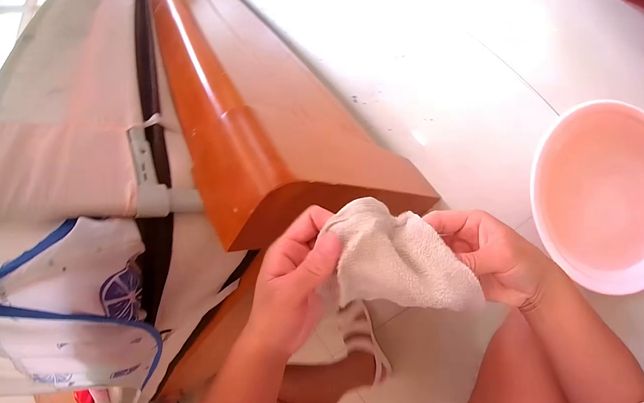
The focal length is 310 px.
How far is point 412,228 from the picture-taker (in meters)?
0.216

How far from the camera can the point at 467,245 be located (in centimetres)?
23.6

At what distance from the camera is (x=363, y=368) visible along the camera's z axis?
1.921 feet

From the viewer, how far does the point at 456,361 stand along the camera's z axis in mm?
653

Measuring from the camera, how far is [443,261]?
198mm

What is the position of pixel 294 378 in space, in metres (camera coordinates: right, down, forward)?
(-0.054, 0.281, 0.433)

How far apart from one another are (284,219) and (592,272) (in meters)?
0.504

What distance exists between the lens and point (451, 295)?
18.7 centimetres

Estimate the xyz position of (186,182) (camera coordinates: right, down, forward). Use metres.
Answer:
(-0.150, -0.024, 0.314)

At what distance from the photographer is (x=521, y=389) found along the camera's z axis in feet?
0.792

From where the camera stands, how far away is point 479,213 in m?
0.224

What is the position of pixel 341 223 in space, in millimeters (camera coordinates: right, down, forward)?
(13, 15, 209)

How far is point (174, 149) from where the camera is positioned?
0.336 m

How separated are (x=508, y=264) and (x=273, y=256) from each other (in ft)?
0.577

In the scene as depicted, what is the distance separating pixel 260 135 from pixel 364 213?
147 millimetres
